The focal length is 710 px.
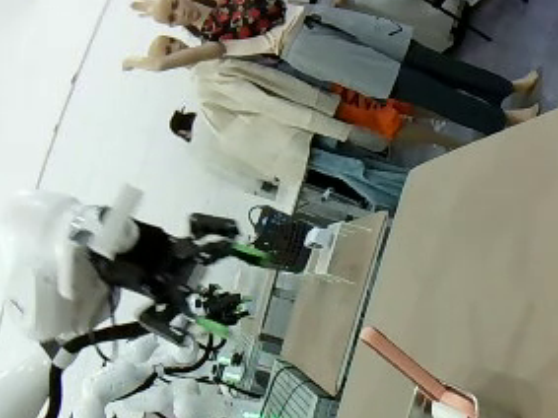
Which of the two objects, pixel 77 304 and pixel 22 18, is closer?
pixel 77 304

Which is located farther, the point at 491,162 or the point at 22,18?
the point at 22,18

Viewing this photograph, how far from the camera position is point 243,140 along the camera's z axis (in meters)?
3.264

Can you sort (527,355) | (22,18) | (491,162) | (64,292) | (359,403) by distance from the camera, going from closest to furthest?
(527,355) → (64,292) → (491,162) → (359,403) → (22,18)

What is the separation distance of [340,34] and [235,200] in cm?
257.1

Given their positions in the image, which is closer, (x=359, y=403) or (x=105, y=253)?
(x=105, y=253)

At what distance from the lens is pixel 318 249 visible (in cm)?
255.2

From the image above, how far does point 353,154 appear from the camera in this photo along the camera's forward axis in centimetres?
336.3

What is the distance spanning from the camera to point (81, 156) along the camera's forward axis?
5088mm

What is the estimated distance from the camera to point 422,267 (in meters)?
1.089

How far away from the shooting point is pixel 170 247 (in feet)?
2.518

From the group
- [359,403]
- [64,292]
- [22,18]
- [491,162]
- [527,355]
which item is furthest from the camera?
[22,18]

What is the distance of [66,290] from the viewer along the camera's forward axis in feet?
2.507

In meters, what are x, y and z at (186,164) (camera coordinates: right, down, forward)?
(-0.673, -0.326, 5.169)

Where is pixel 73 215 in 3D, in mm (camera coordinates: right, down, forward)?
(-227, 3, 774)

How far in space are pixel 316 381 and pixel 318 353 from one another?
10.3 cm

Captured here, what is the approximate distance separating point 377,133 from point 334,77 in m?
0.497

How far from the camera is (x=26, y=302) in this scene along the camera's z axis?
80.1 cm

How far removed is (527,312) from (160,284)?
0.391 m

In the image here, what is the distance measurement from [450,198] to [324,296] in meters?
1.409

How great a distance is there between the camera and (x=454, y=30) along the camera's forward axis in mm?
4206

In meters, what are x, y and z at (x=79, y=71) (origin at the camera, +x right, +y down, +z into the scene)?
(-1.472, -1.014, 5.091)

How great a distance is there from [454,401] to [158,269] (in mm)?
338
